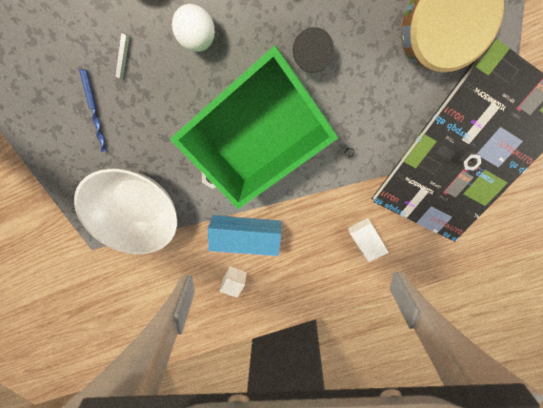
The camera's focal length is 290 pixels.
Measure the straight-line distance from the ball @ (193, 28) to the cylinder @ (312, 50). No need to be exact. ~11 centimeters
Which is closest to the camera between the cylinder @ (312, 50) and the block @ (244, 235)? The cylinder
how far is the nut @ (351, 156) from the can @ (452, 22) in real life
No need to be exact. ~16 centimeters
What distance separates the nut @ (351, 156) from the camera? No need to be exact. ~36 centimeters
what depth is the surface at (501, 323) at
No need to be exact. ~174 centimeters
Find the distance between the can @ (452, 22) and the camera. No need to be exact. ~26 centimeters
